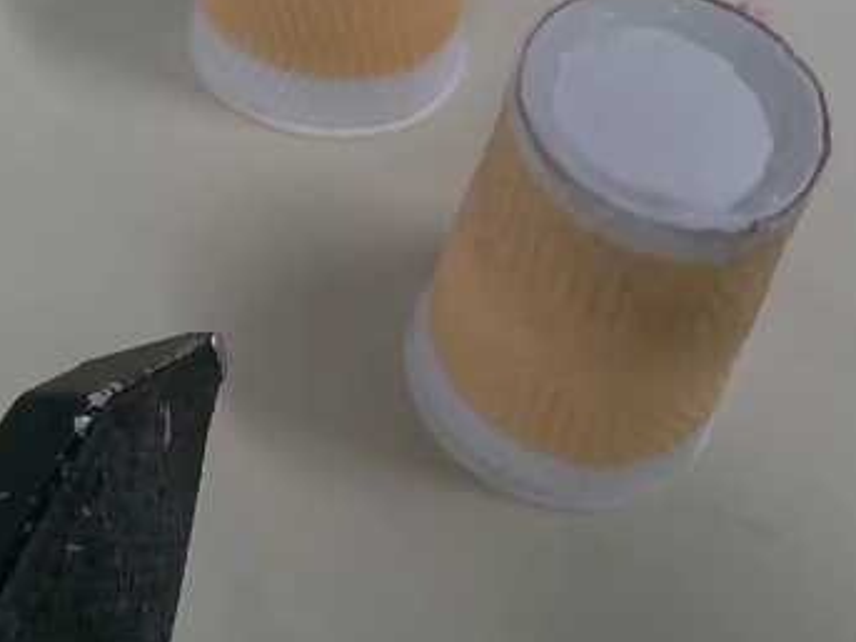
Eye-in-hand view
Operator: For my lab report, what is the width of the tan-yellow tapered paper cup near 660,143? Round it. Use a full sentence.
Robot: In reality, the tan-yellow tapered paper cup near 660,143 is 2 in wide.
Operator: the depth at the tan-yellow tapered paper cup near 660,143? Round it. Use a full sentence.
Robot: The distance from the camera to the tan-yellow tapered paper cup near 660,143 comes out to 6 in.
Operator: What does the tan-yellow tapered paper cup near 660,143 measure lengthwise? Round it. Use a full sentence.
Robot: At full length, the tan-yellow tapered paper cup near 660,143 measures close to 4 in.
